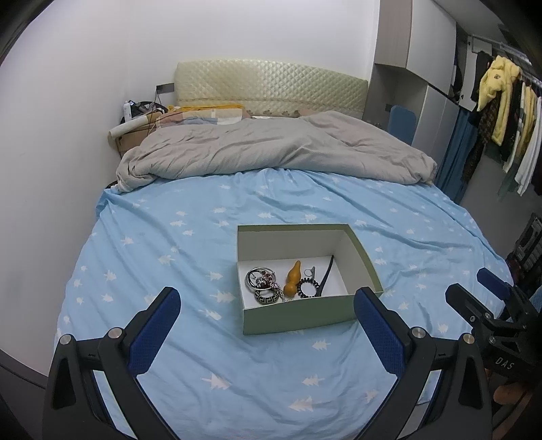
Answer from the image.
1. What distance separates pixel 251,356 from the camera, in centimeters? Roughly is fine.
31 centimetres
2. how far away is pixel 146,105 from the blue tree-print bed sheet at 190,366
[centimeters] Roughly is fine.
198 centimetres
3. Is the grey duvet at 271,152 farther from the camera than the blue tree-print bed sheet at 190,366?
Yep
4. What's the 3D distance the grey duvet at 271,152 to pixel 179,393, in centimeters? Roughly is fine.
80 centimetres
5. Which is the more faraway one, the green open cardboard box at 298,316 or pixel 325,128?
Pixel 325,128
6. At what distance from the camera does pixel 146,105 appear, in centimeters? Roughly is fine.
140 centimetres
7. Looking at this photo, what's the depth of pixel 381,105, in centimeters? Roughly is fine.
168 centimetres
